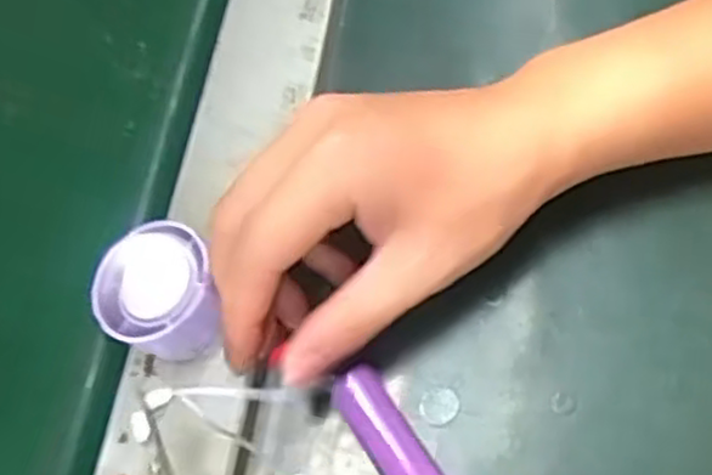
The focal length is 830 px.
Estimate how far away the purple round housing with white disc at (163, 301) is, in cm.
31.4
